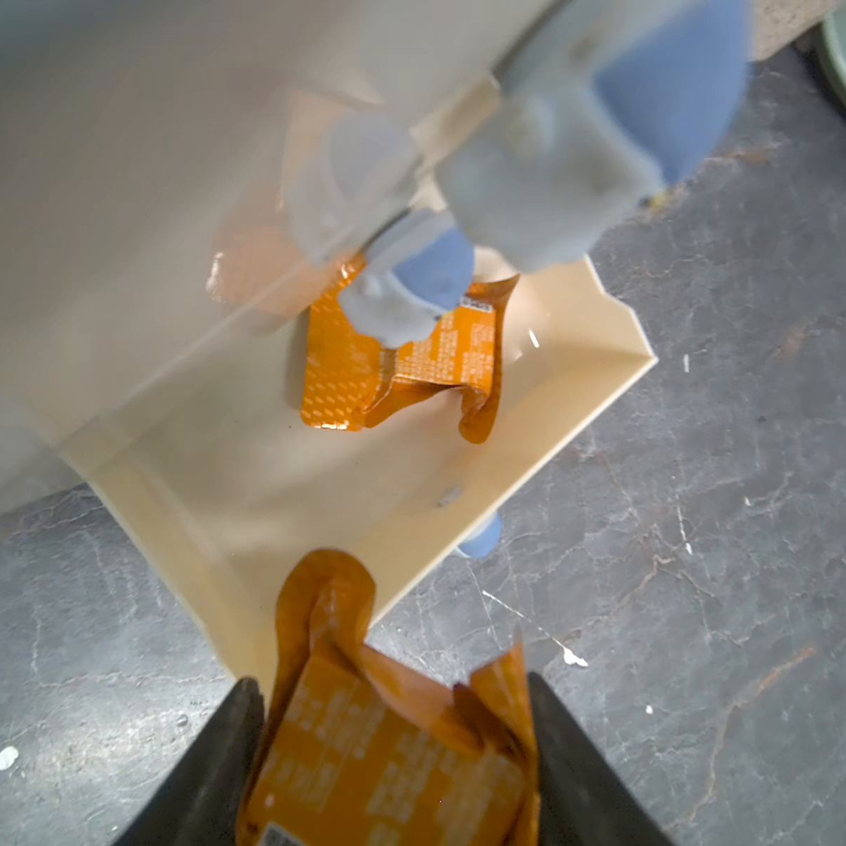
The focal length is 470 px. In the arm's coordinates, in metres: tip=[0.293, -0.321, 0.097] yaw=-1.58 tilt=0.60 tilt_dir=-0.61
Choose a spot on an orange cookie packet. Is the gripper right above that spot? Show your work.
Orange cookie packet: at (371, 763)
Where the gripper would land: (383, 695)
Gap right in the image ~ -0.010 m
Gap up in the image ~ 0.002 m
Image right, in the arm's axes = (cos(yaw), sin(yaw)) = (cos(-1.58), sin(-1.58)) = (-0.009, -1.000)
Image up, in the arm's axes = (-sin(yaw), cos(yaw)) = (1.000, -0.009)
Move = gap right * image right + gap up * image up = -0.010 * (-0.009, -1.000) + 0.002 * (1.000, -0.009) = (0.002, 0.010) m
Target = tip + move = (0.293, -0.321) + (0.002, 0.010) = (0.295, -0.311) m
Distance to move = sqrt(0.002**2 + 0.010**2) = 0.010 m
Lined up (within 0.02 m)? 0.010 < 0.02, so yes
